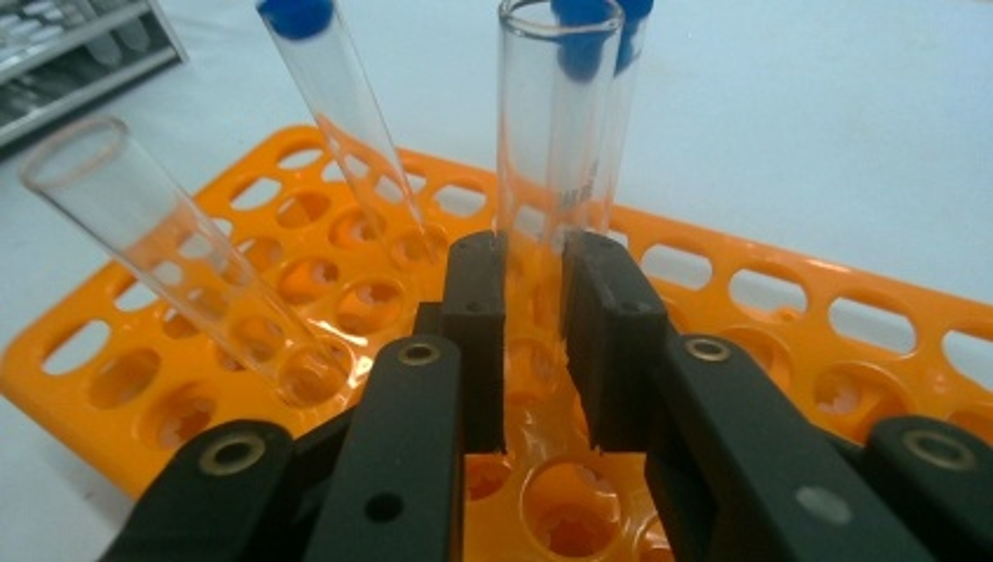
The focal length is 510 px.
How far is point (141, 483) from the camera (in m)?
0.11
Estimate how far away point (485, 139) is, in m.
0.26
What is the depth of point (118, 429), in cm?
11.7
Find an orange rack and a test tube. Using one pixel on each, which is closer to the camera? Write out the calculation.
Orange rack: pixel (118, 378), depth ≈ 13.0 cm
Test tube: pixel (92, 172), depth ≈ 6.9 cm
Compare the depths: 6.9 < 13.0
Closer to the camera: test tube
